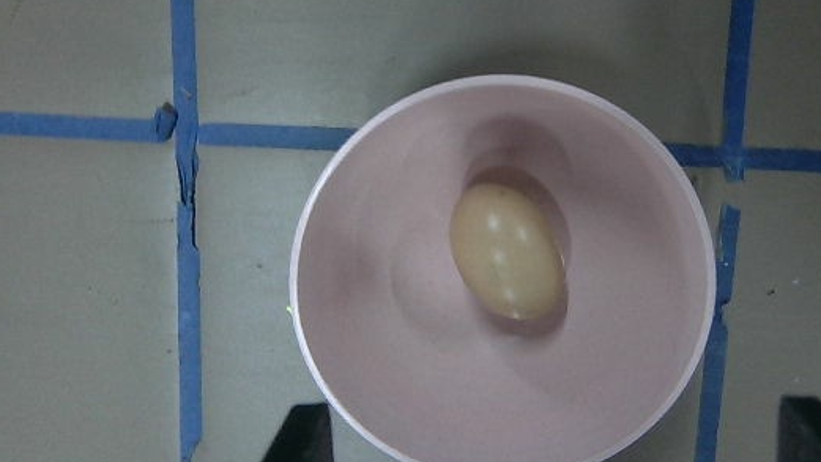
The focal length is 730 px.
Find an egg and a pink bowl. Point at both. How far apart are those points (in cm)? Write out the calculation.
Egg: at (505, 248), depth ≈ 27.9 cm
Pink bowl: at (473, 398), depth ≈ 30.0 cm
Difference across the image ≈ 6.6 cm
Depth difference = 30.0 − 27.9 = 2.1 cm
Straight-line distance = √(difference across the image² + depth difference²) = √(6.6² + 2.1²) = 6.9 cm
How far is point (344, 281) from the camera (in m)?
0.285
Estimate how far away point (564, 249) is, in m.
0.315
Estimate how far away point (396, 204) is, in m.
0.301
